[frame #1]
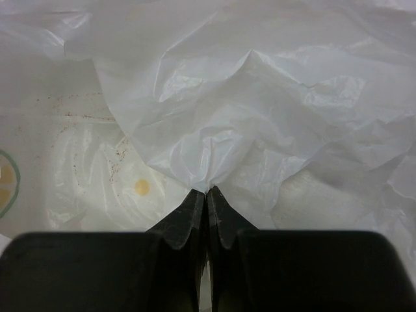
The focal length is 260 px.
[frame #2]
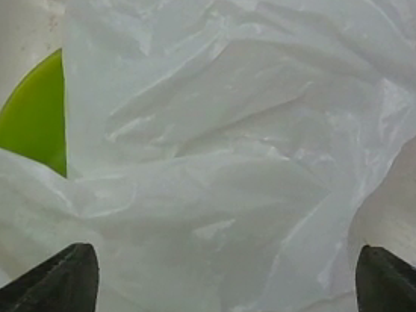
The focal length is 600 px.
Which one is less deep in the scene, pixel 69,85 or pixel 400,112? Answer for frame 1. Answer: pixel 400,112
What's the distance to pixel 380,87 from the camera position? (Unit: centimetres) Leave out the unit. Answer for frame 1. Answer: 16.2
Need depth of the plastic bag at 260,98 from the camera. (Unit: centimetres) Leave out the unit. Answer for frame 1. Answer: 17.2
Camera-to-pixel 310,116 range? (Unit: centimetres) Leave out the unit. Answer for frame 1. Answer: 16.3
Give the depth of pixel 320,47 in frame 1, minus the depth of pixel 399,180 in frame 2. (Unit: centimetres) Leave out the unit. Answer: -4.2
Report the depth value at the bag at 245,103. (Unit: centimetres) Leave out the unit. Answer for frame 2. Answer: 17.8
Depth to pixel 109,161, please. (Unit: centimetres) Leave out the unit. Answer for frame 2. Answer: 18.2
